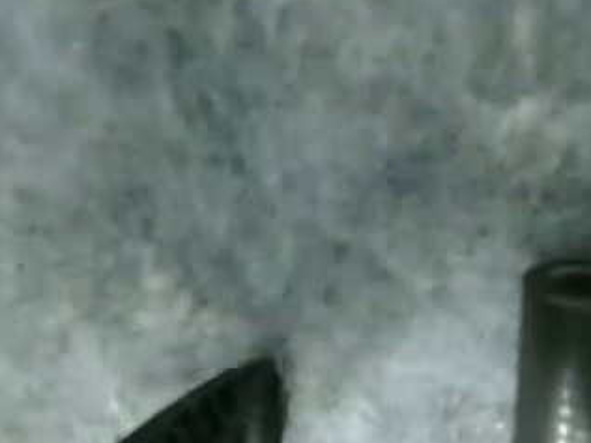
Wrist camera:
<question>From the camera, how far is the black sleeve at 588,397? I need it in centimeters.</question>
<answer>Estimated at 9.8 cm.</answer>
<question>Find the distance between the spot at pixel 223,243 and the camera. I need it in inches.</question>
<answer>I'd say 4.2 in.</answer>
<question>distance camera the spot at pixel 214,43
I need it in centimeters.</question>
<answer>Close to 10.0 cm.</answer>
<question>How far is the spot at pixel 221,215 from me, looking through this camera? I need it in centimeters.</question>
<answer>Approximately 10.5 cm.</answer>
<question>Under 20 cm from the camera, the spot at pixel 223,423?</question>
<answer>yep</answer>
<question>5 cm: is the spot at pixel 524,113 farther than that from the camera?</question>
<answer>yep</answer>
